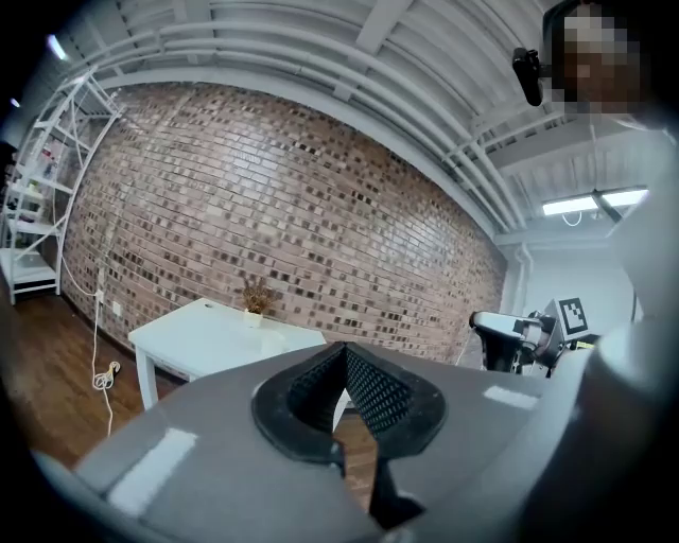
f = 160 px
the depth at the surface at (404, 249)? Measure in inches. approximately 50.3 inches
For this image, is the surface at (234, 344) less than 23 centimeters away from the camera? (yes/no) no
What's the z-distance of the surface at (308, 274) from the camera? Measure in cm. approximately 102.5 centimeters
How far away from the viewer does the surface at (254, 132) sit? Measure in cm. approximately 84.6 centimeters
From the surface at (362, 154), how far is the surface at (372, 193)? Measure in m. approximately 0.349 meters
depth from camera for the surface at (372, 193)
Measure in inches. approximately 45.9 inches
